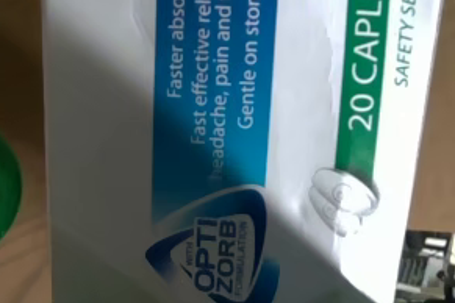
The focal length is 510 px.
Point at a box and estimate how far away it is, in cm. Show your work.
Pixel: (241, 5)
Edge pixels: (47, 144), (412, 187)
Size in the image = sqrt((412 - 47)**2 + (187 - 144)**2) = 368 px
True size ~ 5.0 cm
Depth = focal length * true size / size in the image = 510 * 5.0 / 368 = 6.9 cm
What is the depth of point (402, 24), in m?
0.066
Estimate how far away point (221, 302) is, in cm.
7.3
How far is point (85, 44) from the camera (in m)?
0.067
